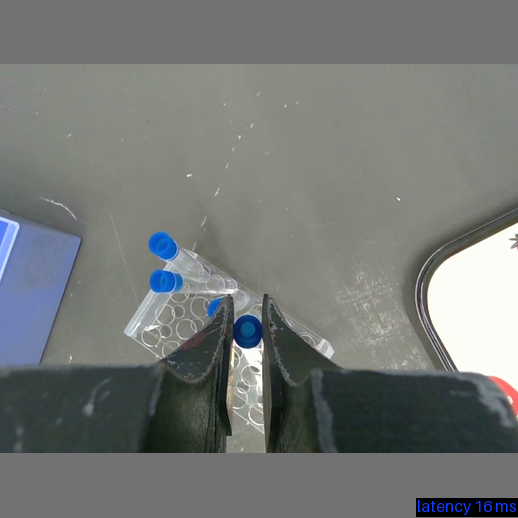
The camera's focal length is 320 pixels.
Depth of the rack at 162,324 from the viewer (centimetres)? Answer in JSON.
{"estimate_cm": 26.3}
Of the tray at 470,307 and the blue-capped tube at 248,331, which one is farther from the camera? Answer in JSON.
{"estimate": "tray"}
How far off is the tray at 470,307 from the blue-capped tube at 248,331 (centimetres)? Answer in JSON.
{"estimate_cm": 20.8}
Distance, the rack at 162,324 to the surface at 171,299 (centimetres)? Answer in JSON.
{"estimate_cm": 2.3}
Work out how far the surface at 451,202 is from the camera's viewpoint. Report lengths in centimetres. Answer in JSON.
{"estimate_cm": 24.6}
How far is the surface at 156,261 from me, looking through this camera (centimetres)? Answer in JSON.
{"estimate_cm": 26.8}
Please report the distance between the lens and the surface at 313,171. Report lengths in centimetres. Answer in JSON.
{"estimate_cm": 25.9}
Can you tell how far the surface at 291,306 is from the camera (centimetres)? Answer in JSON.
{"estimate_cm": 25.4}
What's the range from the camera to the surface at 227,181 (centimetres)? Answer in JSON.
{"estimate_cm": 26.6}
